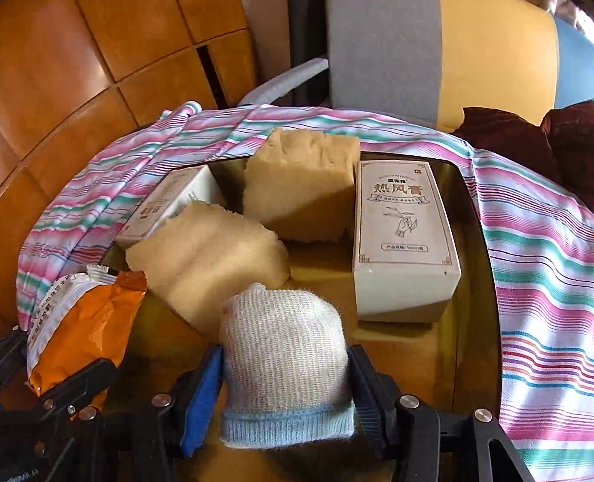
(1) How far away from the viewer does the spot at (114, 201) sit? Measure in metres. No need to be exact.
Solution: Approximately 0.35 metres.
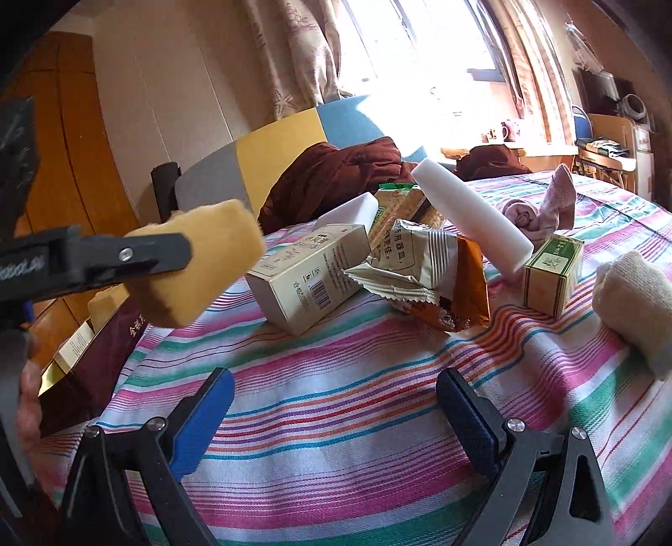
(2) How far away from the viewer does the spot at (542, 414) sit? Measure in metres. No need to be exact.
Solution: Approximately 0.08 metres.
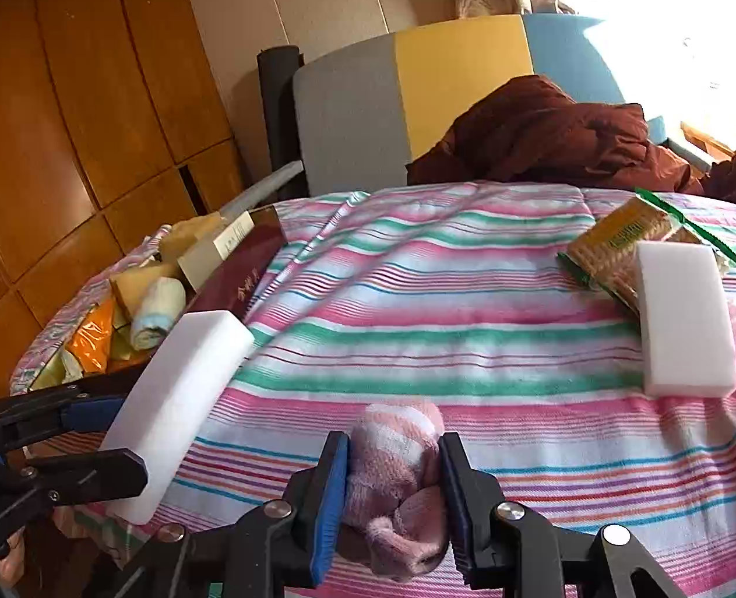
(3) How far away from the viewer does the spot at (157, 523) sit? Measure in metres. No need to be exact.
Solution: Approximately 0.16 metres.
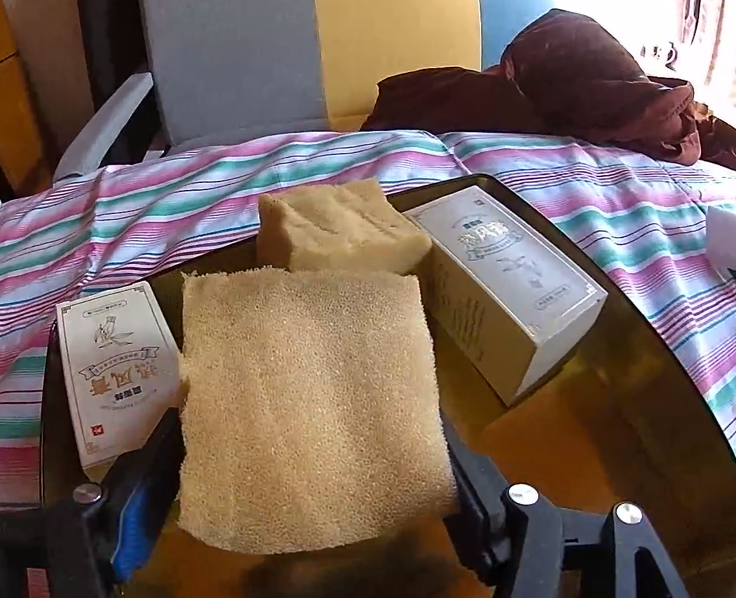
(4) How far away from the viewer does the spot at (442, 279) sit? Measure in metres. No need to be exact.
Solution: Approximately 0.18 metres.
